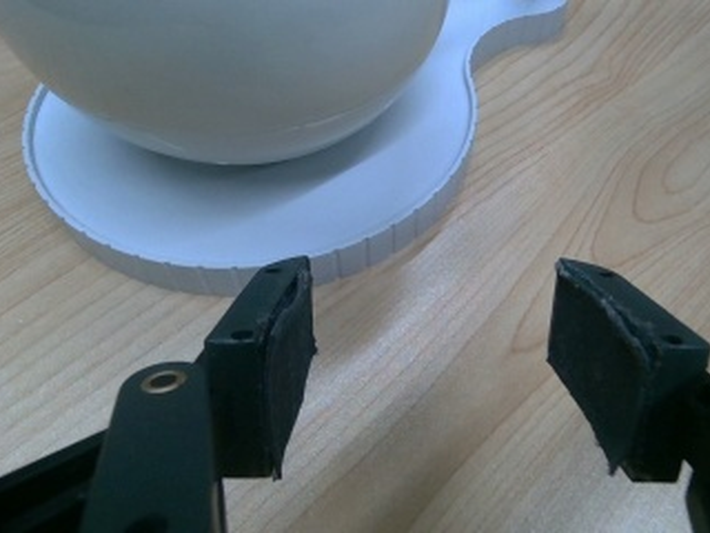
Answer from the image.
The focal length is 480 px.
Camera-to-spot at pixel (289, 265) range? 98mm
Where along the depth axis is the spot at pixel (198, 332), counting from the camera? 150mm
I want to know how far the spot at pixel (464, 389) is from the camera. 137mm
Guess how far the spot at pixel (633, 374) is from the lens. 68mm
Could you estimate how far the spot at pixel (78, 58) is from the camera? 116mm
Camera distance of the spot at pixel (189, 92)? 120mm
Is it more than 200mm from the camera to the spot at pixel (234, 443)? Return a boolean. False
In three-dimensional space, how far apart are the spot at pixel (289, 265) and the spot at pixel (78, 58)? 73mm
